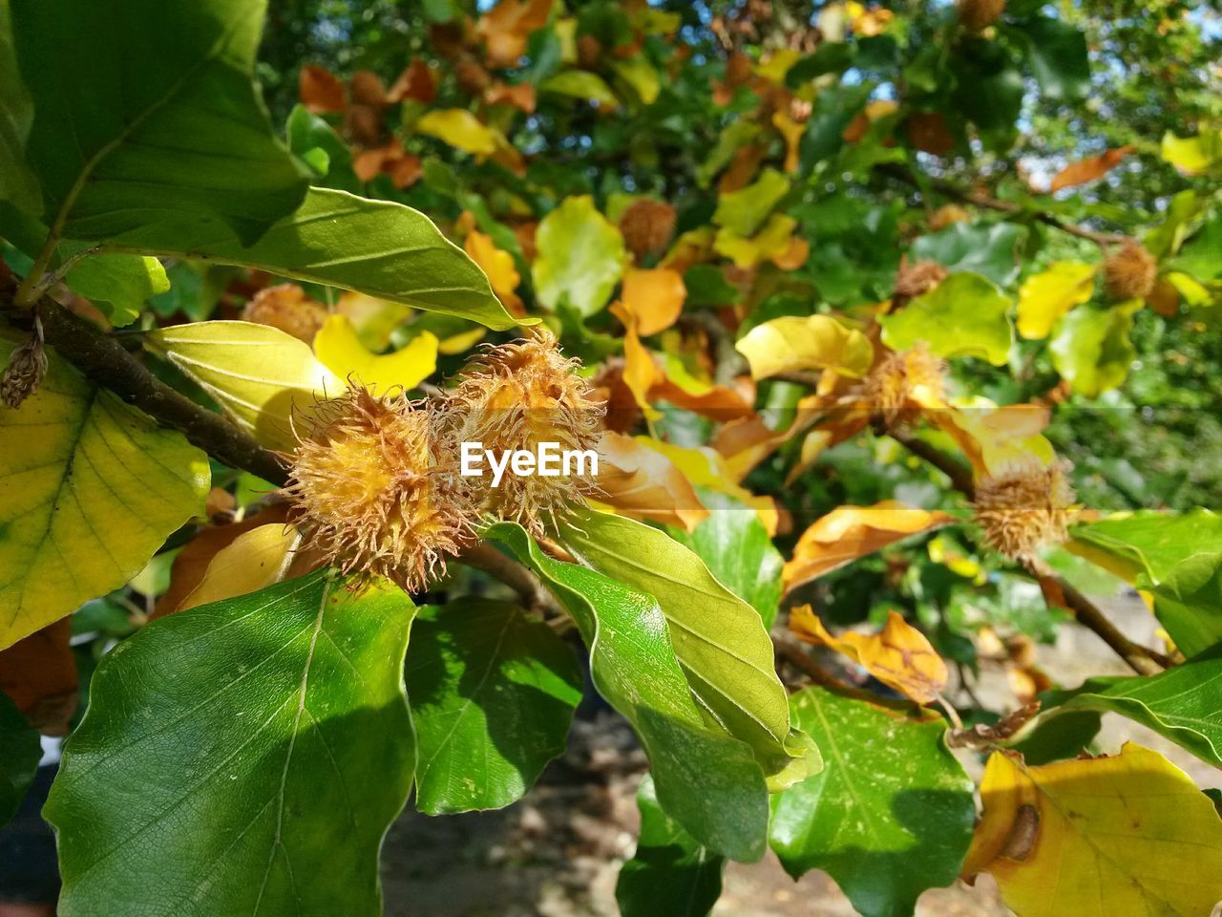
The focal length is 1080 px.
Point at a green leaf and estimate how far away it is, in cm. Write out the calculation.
Location: (346, 254)
Edges: (112, 240), (485, 276)
Span in pixels = sqrt((485 - 112)**2 + (276 - 240)**2) = 375 px
Actual span ~ 5.1 cm
Distance = focal length * actual span / span in pixels = 1080 * 5.1 / 375 = 14.7 cm
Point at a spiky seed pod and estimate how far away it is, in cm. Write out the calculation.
Location: (379, 488)
Edges: (327, 402), (432, 576)
Span in pixels = sqrt((432 - 327)**2 + (576 - 402)**2) = 203 px
Actual span ~ 3.2 cm
Distance = focal length * actual span / span in pixels = 1080 * 3.2 / 203 = 17.0 cm
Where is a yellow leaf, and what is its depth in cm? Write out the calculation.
Location: (249, 373)
Edges: (154, 331), (313, 405)
Span in pixels = sqrt((313 - 154)**2 + (405 - 331)**2) = 175 px
Actual span ~ 3.0 cm
Distance = focal length * actual span / span in pixels = 1080 * 3.0 / 175 = 18.5 cm
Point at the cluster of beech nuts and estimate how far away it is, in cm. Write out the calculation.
Location: (414, 462)
Edges: (297, 526), (590, 396)
Span in pixels = sqrt((590 - 297)**2 + (526 - 396)**2) = 321 px
Actual span ~ 5.1 cm
Distance = focal length * actual span / span in pixels = 1080 * 5.1 / 321 = 17.2 cm
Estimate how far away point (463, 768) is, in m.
0.189
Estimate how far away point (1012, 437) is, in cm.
27.4
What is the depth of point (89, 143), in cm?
12.9
